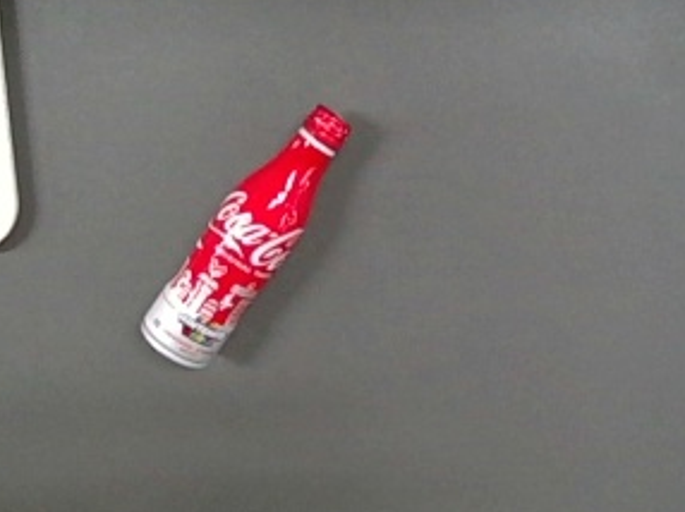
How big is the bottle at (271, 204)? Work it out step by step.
Actual size ≈ 19.1 cm
Edges: (166, 357), (335, 113)
Size in the image = √((335 - 166)² + (357 - 113)²) = 297 px
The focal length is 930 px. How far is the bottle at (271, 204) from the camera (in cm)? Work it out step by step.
Depth = focal length × actual size / size in the image = 930 × 19.1 / 297 = 59.8 cm
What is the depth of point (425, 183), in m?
0.613
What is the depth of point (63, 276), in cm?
64.0
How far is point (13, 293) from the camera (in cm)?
64.4
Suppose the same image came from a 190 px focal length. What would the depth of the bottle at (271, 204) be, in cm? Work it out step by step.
Depth = focal length × actual size / size in the image = 190 × 19.1 / 297 = 12.2 cm
